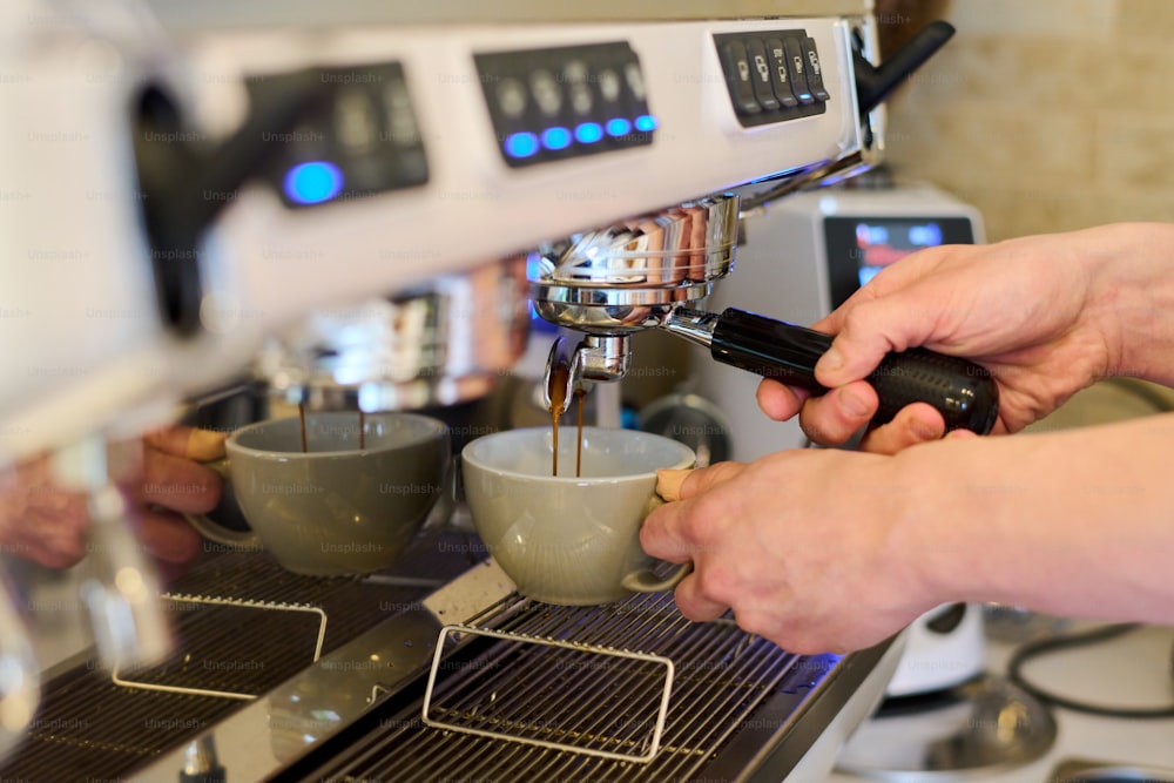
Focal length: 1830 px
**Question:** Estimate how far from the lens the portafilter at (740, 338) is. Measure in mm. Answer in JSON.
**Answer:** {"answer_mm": 780}

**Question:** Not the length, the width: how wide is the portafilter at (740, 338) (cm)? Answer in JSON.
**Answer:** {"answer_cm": 6.1}

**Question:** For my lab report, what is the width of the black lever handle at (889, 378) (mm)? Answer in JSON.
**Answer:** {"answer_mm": 29}

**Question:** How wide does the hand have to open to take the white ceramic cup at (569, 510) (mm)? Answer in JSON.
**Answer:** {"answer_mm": 101}

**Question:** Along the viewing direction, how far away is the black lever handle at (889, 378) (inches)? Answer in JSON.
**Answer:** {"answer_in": 29.9}

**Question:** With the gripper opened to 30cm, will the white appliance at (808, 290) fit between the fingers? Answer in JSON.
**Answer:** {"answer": true}

